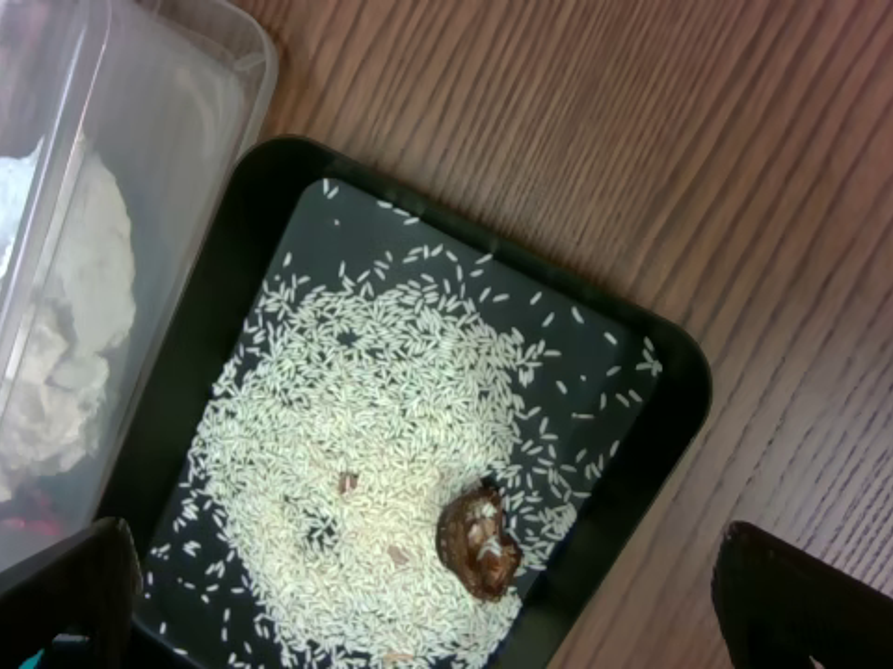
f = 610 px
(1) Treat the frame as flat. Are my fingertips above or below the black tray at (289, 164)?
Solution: Below
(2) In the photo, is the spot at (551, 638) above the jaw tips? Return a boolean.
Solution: False
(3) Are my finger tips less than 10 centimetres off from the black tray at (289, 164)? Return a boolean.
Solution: False
